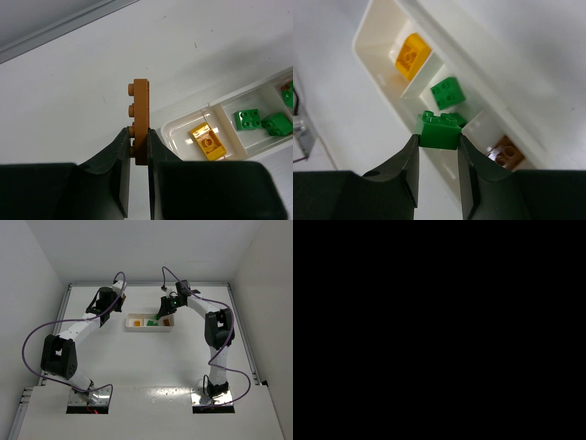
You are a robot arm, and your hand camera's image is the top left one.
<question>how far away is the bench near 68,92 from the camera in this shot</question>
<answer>about 35.2 cm</answer>
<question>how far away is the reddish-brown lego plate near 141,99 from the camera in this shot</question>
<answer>about 12.3 cm</answer>
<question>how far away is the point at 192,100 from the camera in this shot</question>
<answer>about 32.5 cm</answer>
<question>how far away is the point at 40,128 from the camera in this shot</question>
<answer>about 34.0 cm</answer>
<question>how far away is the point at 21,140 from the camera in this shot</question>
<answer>about 33.9 cm</answer>
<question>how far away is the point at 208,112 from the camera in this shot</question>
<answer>about 31.2 cm</answer>
